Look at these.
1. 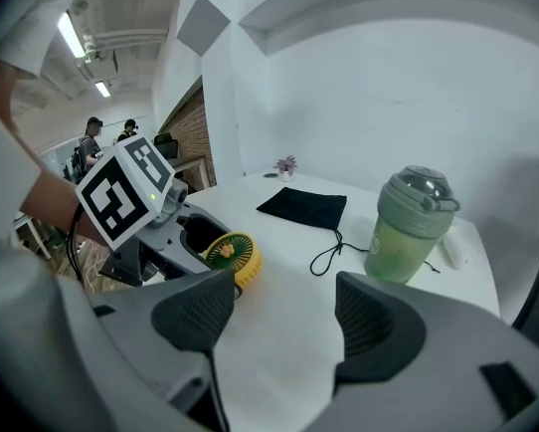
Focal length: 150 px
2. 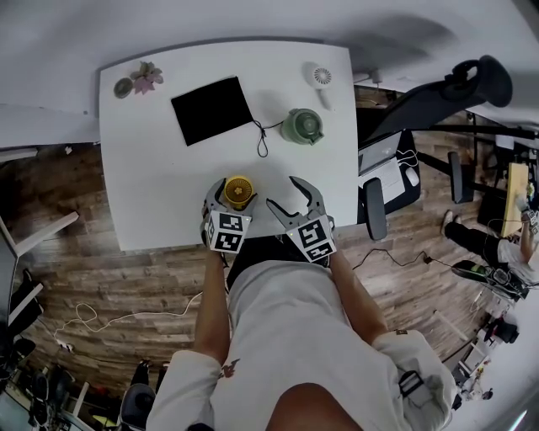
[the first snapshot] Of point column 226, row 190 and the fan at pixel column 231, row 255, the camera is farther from point column 226, row 190.
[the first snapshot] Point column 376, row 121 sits 35 centimetres from the camera.
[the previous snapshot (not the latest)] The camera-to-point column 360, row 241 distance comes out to 25 centimetres.
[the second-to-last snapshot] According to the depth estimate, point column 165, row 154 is 228 centimetres from the camera.
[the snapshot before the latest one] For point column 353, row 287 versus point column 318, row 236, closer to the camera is point column 353, row 287.
